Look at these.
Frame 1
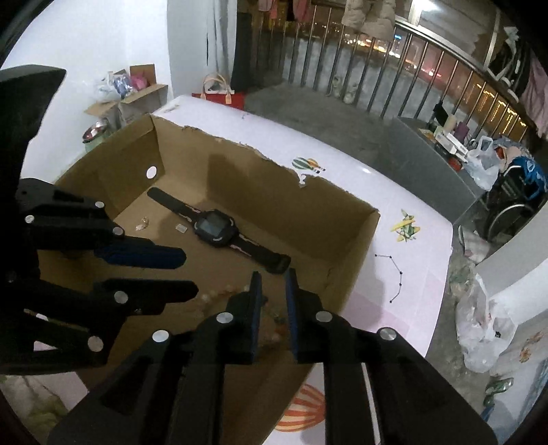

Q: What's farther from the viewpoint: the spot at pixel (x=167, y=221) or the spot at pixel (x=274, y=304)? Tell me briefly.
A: the spot at pixel (x=167, y=221)
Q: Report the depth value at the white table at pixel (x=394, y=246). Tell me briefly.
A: Roughly 0.27 m.
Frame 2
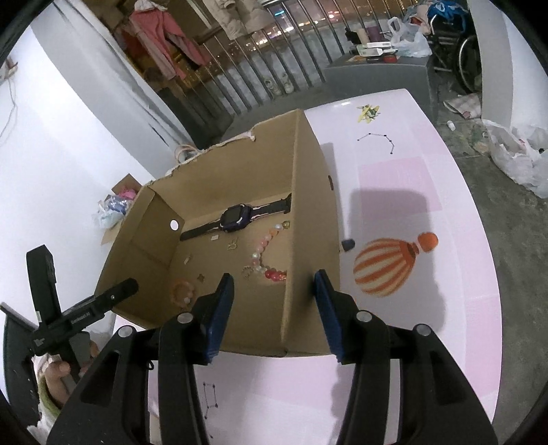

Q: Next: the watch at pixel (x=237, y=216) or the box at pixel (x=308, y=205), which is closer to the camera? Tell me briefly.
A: The box, it seems.
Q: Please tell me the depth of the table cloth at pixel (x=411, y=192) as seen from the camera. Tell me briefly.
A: Somewhere near 0.19 m.
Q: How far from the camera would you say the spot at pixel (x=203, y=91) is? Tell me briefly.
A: Around 1.96 m.
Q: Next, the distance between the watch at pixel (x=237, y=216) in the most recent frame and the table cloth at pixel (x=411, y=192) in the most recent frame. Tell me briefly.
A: 0.22 m or so.
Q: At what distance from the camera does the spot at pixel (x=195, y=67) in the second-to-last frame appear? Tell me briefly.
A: Around 0.95 m.
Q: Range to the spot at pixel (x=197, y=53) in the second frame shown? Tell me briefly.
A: Roughly 1.37 m from the viewpoint.
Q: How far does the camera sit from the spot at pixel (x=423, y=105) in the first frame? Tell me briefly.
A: Roughly 1.30 m from the viewpoint.
